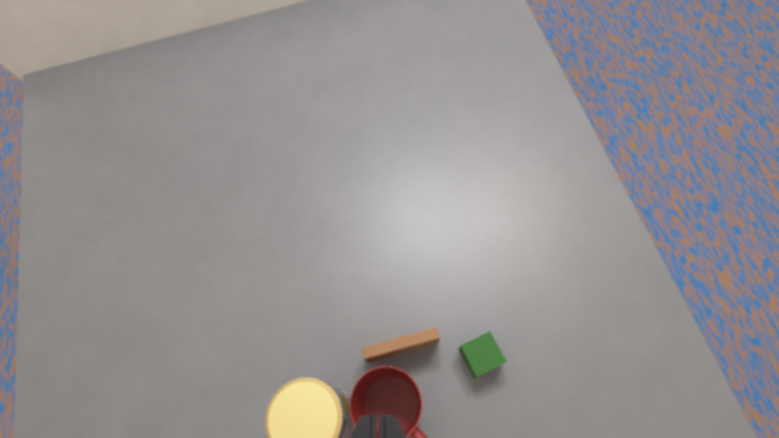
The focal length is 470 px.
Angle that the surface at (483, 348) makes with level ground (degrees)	0 degrees
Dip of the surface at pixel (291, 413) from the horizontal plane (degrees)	0 degrees
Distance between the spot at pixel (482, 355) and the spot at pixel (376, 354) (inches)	4.6 inches
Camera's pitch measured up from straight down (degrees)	22 degrees
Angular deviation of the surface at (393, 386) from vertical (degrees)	90 degrees
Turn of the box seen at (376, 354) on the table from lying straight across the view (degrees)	15 degrees
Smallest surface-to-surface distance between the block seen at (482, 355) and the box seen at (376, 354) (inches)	1.0 inches
